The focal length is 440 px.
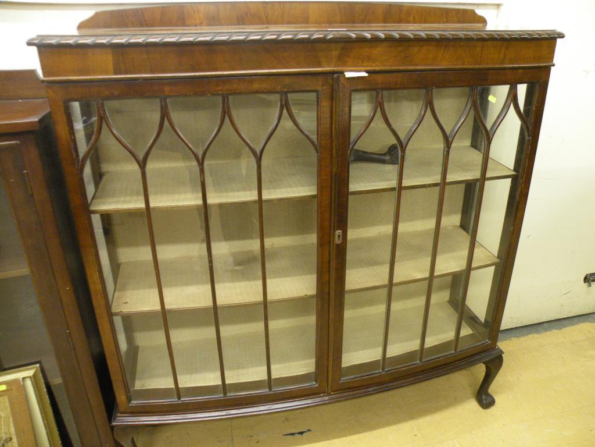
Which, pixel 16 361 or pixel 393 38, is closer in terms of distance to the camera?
pixel 393 38

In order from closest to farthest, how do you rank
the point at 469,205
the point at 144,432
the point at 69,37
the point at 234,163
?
1. the point at 69,37
2. the point at 234,163
3. the point at 469,205
4. the point at 144,432

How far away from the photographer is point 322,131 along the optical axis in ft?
2.75

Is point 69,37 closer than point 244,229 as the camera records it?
Yes

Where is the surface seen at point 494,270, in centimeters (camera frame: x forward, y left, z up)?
(114, -51, -12)

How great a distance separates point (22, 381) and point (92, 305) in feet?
0.68

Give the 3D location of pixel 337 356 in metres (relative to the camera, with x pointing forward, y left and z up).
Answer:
(1.06, -0.10, -0.32)

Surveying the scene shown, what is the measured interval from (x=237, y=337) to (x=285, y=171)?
42 cm

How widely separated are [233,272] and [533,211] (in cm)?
104

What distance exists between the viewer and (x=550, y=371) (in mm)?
1438

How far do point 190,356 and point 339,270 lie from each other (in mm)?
416

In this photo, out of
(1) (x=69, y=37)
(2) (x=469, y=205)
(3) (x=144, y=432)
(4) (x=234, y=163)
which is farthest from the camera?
(3) (x=144, y=432)

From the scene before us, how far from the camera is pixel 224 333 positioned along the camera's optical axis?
103cm

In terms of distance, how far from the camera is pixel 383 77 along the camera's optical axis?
822 mm

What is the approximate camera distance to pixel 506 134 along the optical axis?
98 cm

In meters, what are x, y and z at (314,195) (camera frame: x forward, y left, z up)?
(0.91, -0.03, 0.06)

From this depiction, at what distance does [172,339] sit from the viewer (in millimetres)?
1015

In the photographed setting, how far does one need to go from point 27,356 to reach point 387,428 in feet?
3.12

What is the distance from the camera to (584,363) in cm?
147

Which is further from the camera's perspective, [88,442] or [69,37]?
[88,442]

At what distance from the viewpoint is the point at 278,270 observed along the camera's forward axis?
1.00m

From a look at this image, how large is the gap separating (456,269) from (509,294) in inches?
24.4

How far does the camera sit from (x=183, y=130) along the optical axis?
0.82 metres
